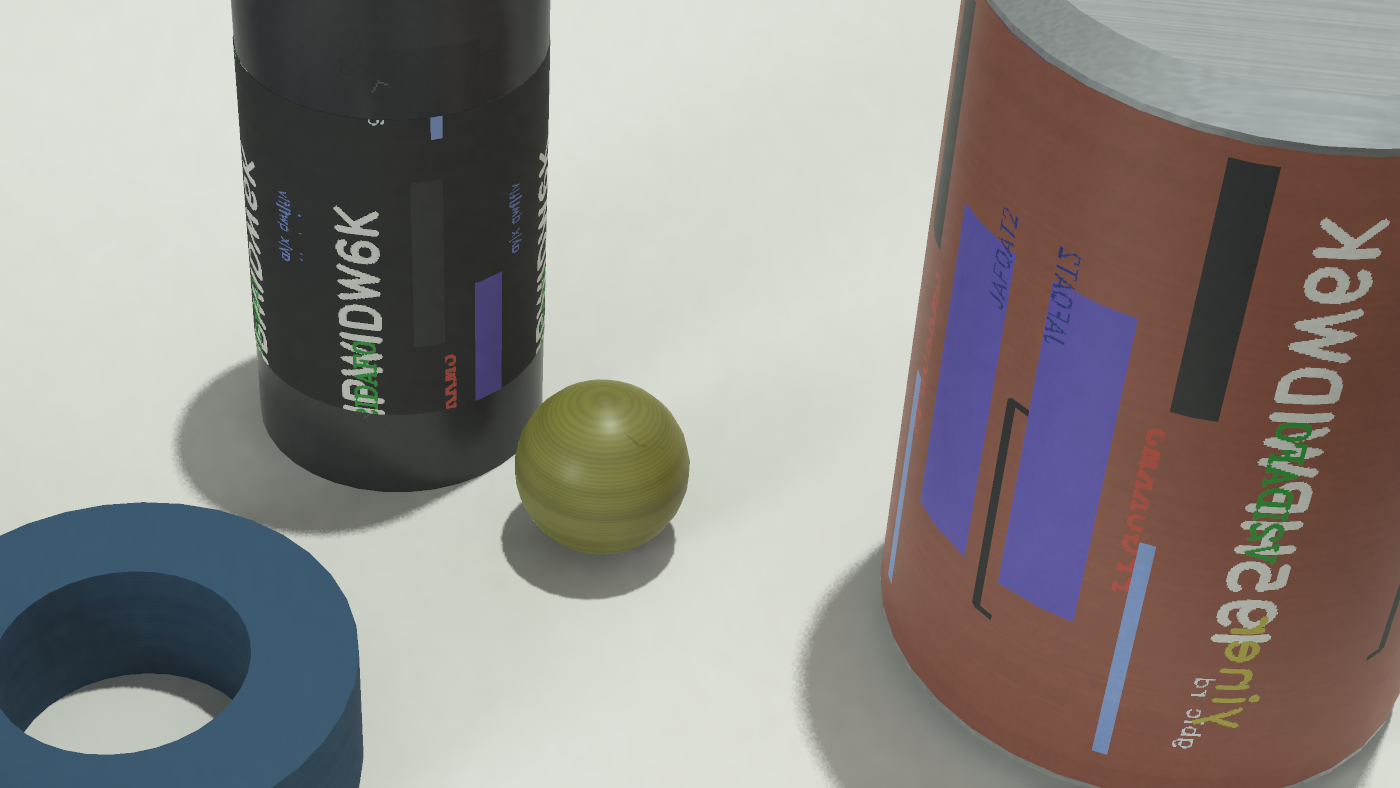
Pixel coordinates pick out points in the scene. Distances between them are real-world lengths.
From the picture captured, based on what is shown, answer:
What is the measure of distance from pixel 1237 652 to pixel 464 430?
119mm

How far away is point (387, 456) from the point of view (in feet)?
1.18

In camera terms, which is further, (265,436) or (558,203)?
(558,203)

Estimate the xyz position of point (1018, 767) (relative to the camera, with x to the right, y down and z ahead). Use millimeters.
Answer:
(43, 50, 329)

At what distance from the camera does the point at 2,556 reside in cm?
32.2

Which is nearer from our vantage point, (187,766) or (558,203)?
(187,766)

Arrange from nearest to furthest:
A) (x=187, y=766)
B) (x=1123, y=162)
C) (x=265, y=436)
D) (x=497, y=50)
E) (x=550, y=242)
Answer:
(x=1123, y=162) < (x=187, y=766) < (x=497, y=50) < (x=265, y=436) < (x=550, y=242)

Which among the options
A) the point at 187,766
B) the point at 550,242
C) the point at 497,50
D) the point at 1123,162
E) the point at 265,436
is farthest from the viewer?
the point at 550,242

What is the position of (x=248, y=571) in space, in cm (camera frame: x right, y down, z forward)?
(-5.9, 2.3, 32.2)

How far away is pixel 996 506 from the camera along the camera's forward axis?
304mm

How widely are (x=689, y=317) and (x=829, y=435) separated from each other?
0.04 metres

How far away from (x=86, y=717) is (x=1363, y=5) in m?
0.18

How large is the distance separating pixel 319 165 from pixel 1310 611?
14.1 centimetres

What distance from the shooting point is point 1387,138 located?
0.839ft

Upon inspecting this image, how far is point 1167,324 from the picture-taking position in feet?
0.90

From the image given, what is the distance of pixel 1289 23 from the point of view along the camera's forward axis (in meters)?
0.27

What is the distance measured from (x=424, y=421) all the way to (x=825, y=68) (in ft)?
0.46

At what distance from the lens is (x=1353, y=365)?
27.4cm

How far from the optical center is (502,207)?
340 mm

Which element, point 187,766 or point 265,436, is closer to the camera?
point 187,766

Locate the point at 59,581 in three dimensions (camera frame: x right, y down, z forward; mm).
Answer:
(-83, 24, 319)

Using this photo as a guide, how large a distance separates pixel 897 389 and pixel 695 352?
0.108 feet

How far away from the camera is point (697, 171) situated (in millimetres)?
434
